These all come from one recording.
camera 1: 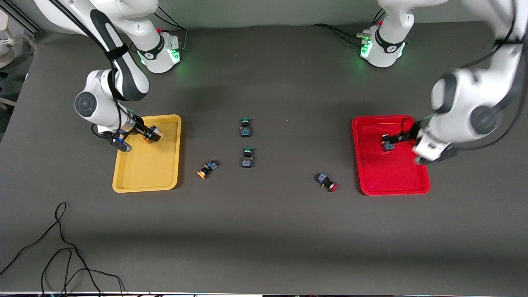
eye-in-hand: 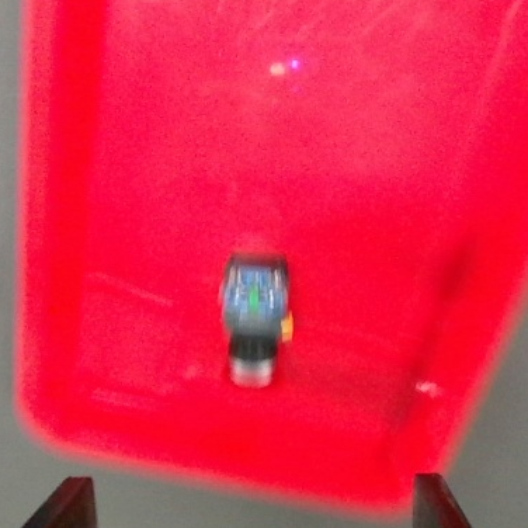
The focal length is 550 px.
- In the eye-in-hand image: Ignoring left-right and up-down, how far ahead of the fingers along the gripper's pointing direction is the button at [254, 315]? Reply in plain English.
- Roughly 12.5 centimetres ahead of the tips.
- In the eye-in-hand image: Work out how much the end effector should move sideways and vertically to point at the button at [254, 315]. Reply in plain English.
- Shift it 0.9 centimetres left and 4.6 centimetres up.
